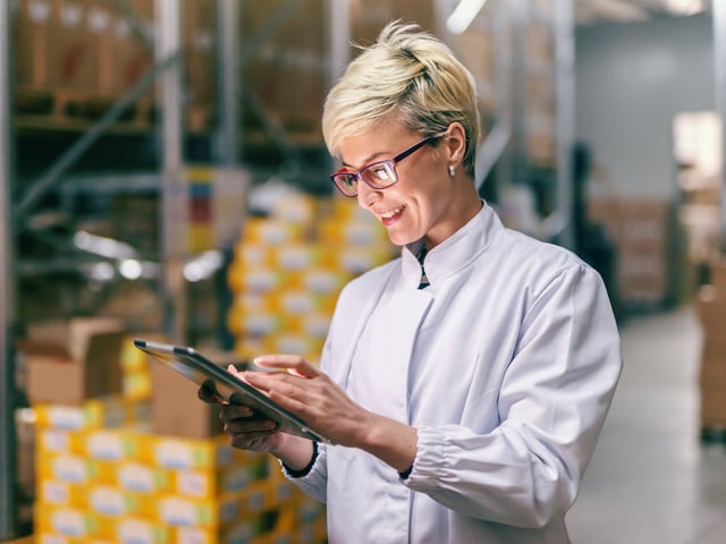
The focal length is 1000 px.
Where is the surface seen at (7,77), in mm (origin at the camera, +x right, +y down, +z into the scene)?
(-1489, -815, 4180)

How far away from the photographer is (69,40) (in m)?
5.24

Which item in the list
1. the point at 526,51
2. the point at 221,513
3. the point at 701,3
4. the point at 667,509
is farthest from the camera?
the point at 701,3

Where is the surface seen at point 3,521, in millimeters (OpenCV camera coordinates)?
(-1497, 1043, 4160)

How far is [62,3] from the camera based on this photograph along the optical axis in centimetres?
524

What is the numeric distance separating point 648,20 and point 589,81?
4.46ft

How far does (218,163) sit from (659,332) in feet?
25.1

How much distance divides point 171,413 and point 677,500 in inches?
118

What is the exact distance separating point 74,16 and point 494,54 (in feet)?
15.0

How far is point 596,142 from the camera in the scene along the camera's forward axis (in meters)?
17.2

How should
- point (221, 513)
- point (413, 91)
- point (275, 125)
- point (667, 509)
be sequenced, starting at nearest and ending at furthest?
point (413, 91) < point (221, 513) < point (667, 509) < point (275, 125)

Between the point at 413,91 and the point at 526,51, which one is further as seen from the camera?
the point at 526,51

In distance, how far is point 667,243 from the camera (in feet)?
46.6

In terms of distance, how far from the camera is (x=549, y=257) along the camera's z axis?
1.67m

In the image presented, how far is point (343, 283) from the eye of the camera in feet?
16.2

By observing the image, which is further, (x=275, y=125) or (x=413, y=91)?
(x=275, y=125)

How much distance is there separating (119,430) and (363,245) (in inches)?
62.6

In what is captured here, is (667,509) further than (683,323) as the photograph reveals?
No

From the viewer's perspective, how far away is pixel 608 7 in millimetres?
15750

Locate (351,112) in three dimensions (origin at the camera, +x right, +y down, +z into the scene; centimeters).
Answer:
(-2, -26, 163)

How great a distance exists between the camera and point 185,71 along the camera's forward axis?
19.5 ft

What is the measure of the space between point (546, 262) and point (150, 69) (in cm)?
444

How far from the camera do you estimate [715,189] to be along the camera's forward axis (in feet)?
54.0
